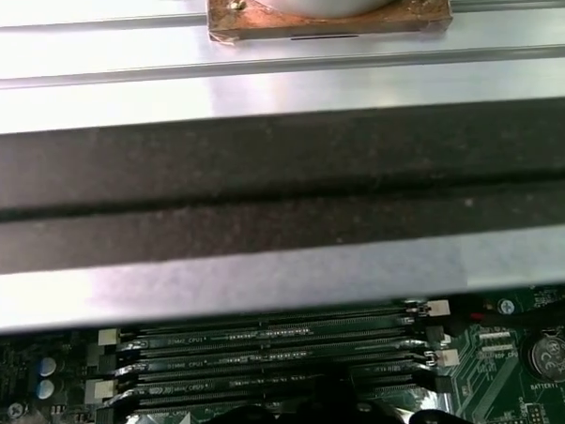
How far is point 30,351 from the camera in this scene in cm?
17.1

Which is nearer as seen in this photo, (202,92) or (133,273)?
(133,273)

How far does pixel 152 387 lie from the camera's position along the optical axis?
165 millimetres

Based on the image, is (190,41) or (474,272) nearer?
(474,272)

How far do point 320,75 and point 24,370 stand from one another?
8.79 inches

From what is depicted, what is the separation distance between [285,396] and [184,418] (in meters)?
0.05

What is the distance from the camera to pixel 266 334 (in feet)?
0.57

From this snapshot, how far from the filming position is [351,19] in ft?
0.78

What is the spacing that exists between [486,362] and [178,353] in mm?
144

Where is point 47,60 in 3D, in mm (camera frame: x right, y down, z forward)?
(-149, -96, 235)

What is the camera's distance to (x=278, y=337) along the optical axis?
0.17m

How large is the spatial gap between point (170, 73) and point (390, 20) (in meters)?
0.14

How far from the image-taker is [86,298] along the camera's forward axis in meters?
0.03

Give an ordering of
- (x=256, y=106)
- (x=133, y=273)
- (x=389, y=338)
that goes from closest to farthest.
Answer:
(x=133, y=273) → (x=389, y=338) → (x=256, y=106)

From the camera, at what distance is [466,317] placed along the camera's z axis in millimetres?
157

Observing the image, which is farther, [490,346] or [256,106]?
[256,106]

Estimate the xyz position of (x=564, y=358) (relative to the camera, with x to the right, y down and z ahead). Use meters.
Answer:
(0.130, 0.068, 0.167)

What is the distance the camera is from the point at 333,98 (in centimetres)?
23.1

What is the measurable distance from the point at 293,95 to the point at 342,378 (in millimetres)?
163

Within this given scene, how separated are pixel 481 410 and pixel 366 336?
0.06m

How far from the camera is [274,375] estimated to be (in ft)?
0.55

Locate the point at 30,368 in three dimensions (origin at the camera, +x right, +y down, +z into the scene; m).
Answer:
(-0.115, 0.071, 0.169)

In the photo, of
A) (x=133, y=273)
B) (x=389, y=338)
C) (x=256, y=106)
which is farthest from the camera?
(x=256, y=106)
